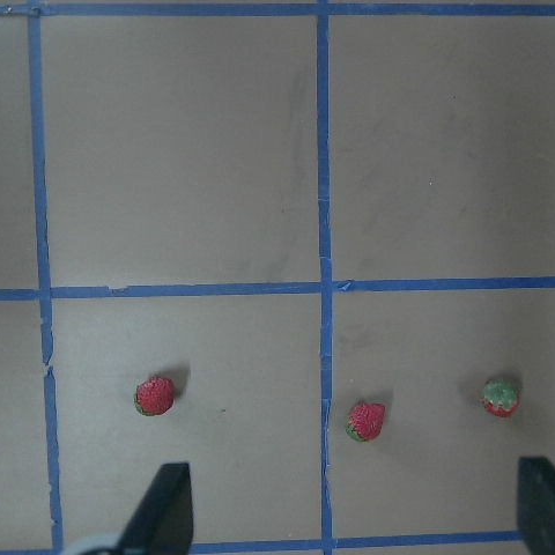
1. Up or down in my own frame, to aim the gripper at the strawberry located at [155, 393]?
Down
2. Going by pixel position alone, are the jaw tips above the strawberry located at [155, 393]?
No
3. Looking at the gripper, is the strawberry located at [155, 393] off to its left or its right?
Left
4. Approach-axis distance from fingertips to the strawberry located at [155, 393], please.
28.0cm
